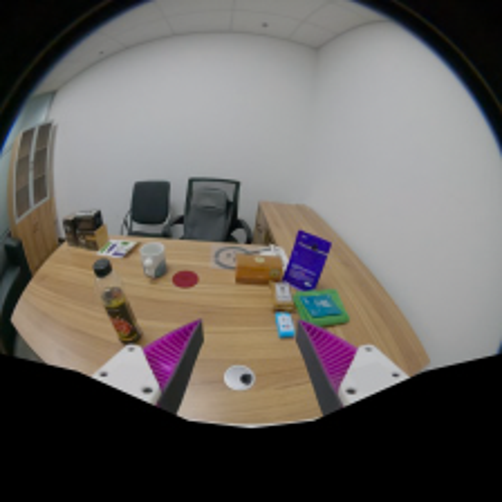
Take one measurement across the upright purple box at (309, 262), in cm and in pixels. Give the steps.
Real span ≈ 11.6 cm
Edge pixels: (289, 256), (321, 267)
Span in pixels = √((321 - 289)² + (267 - 256)²) = 34 px
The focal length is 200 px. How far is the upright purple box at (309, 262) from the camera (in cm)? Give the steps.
Depth = focal length · real span / span in pixels = 200 · 11.6 / 34 = 68.2 cm
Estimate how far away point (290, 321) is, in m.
0.511
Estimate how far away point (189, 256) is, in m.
0.754
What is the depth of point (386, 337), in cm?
48.7
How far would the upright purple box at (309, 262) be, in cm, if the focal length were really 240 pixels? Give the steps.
Depth = focal length · real span / span in pixels = 240 · 11.6 / 34 = 81.9 cm
